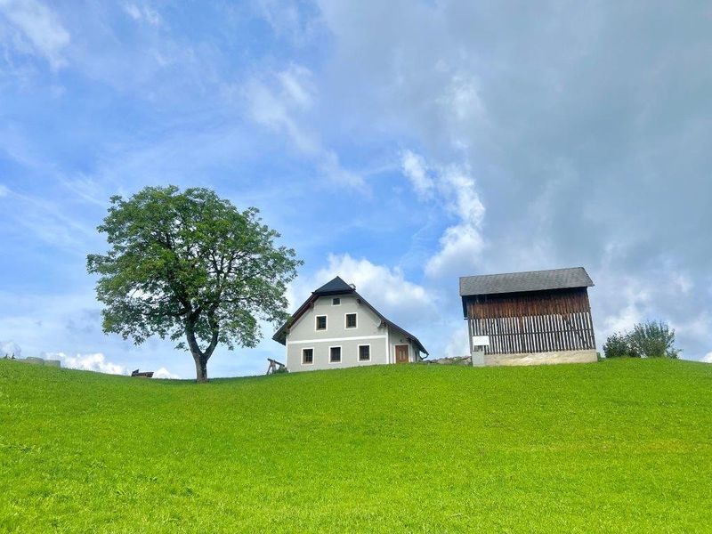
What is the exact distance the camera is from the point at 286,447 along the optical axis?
19.9 metres

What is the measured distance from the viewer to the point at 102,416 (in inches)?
870

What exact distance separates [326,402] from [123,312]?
2292 centimetres

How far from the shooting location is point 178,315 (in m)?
43.4

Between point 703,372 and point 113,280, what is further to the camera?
point 113,280

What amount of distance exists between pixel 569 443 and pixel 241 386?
22.3 meters

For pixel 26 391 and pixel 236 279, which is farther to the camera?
pixel 236 279

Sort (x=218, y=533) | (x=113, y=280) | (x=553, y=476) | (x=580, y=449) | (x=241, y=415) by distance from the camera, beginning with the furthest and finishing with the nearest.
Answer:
(x=113, y=280)
(x=241, y=415)
(x=580, y=449)
(x=553, y=476)
(x=218, y=533)

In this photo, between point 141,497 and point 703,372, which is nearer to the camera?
point 141,497

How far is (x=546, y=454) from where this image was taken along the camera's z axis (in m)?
18.9

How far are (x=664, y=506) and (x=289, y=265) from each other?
36.4 m

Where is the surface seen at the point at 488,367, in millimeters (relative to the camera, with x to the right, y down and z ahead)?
(10303, 7805, 39969)

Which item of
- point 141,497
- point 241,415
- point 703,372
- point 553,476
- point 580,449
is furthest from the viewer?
point 703,372

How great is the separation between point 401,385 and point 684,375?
57.4ft

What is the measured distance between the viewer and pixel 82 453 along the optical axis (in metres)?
16.3

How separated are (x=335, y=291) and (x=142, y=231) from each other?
59.6ft

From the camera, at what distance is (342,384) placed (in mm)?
33094

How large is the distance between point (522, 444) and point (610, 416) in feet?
20.2

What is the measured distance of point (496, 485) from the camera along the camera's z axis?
1547 centimetres

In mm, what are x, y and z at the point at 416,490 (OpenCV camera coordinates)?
(1787, 6562, 15031)

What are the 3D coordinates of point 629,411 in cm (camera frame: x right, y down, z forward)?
(1311, 693, 2456)

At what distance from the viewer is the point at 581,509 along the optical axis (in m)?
13.1

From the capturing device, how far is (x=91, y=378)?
35.4m
